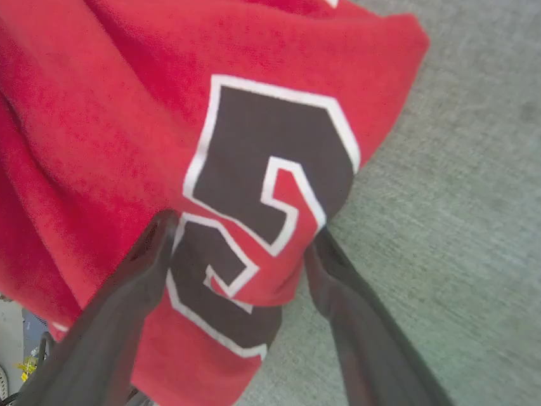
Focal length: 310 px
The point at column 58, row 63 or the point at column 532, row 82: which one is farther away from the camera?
the point at column 58, row 63

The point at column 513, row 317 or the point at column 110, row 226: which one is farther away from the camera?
the point at column 110, row 226

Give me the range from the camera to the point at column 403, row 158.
91 millimeters

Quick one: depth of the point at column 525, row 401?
95 millimeters

